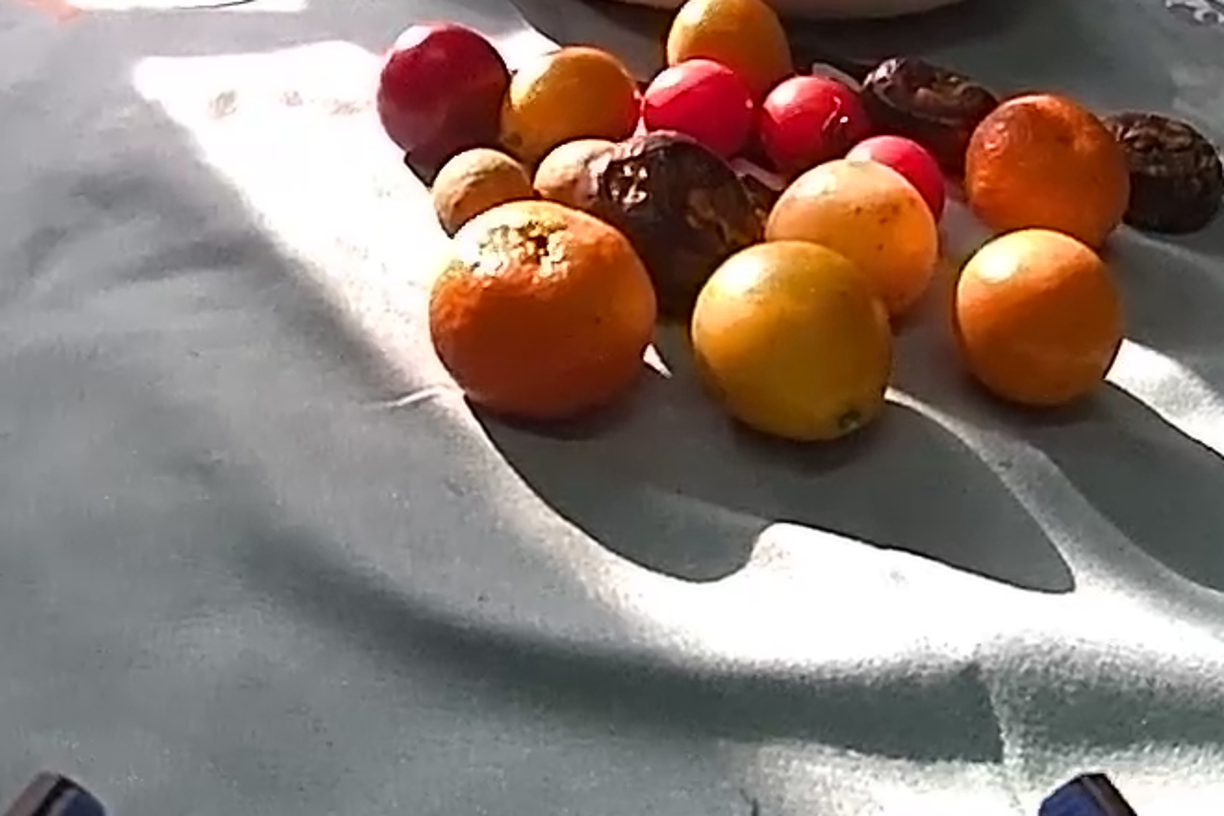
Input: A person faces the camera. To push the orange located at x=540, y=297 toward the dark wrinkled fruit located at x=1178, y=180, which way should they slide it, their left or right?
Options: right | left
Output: left
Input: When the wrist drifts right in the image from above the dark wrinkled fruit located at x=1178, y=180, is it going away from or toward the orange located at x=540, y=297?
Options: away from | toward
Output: away from
